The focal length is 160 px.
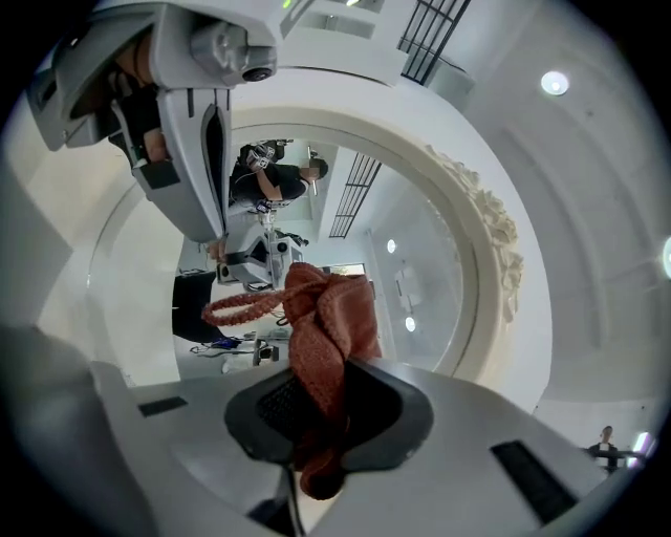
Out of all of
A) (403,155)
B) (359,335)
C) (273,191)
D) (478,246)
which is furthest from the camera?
(273,191)

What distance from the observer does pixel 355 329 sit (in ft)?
0.345

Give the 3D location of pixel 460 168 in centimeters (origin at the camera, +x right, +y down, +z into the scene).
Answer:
(20.7, -17.3, 19.4)

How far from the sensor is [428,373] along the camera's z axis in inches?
2.43

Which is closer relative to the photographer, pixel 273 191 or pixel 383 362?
pixel 383 362

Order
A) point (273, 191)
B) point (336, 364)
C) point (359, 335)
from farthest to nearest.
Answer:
1. point (273, 191)
2. point (359, 335)
3. point (336, 364)

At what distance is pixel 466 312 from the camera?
6.67 inches

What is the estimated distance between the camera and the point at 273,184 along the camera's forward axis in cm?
129.7

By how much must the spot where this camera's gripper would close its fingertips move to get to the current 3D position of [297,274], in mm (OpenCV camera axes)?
(-22, -51, 7)

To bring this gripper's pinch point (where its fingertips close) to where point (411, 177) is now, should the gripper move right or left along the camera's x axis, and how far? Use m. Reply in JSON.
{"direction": "right", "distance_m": 0.142}

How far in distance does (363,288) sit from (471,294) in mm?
175

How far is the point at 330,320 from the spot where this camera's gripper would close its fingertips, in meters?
0.028

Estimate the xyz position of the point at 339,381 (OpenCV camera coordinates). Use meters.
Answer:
(0.002, 0.058, 0.074)

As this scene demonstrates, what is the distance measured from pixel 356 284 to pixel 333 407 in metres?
0.078

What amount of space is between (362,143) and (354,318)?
0.292 meters

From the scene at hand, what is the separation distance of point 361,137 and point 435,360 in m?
5.630

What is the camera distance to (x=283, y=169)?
1294mm

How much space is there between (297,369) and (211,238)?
10.4 cm

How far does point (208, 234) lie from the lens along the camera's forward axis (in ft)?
0.295

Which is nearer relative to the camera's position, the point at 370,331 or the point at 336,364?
the point at 336,364

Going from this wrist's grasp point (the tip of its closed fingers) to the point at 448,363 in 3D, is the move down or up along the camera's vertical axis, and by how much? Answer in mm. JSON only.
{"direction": "down", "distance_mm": 49}

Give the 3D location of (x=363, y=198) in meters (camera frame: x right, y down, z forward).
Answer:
(0.825, -2.243, 4.544)

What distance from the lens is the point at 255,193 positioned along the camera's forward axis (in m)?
1.342

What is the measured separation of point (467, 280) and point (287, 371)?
0.244 metres

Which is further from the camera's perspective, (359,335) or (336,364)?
(359,335)

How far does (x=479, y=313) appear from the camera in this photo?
5.97 inches

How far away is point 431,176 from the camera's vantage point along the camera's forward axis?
8.62 inches
